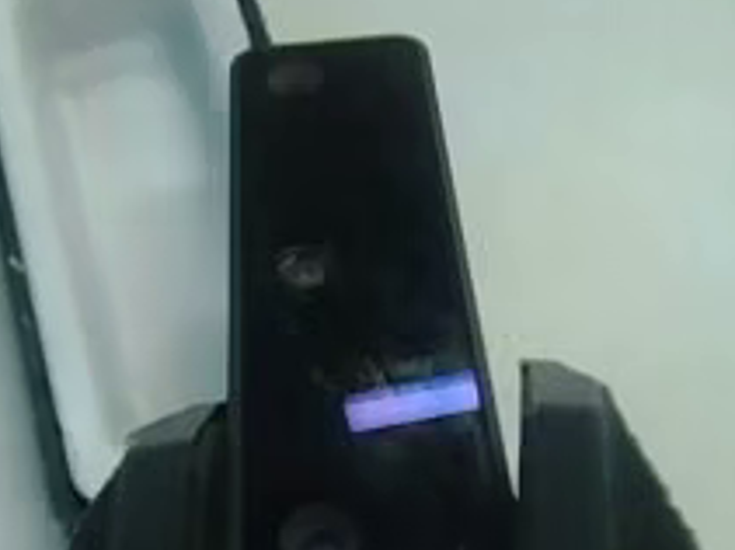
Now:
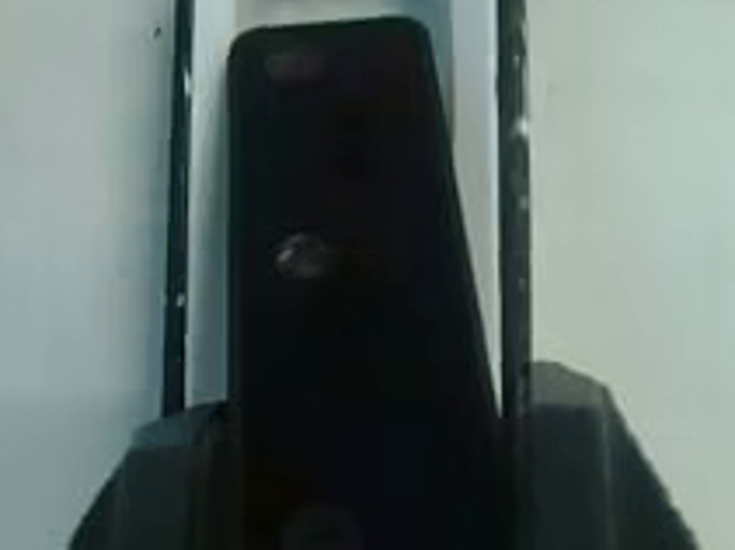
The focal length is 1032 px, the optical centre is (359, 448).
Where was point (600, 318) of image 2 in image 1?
hidden
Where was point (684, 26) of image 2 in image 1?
out of view
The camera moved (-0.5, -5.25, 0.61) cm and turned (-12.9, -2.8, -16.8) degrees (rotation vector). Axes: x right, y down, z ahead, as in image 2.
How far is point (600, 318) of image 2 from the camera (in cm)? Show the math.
In image 1: hidden, so can't triangulate
Depth by eye ≈ 15.5 cm
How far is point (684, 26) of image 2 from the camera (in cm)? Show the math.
In image 1: out of view, so can't triangulate
Depth by eye ≈ 16.1 cm
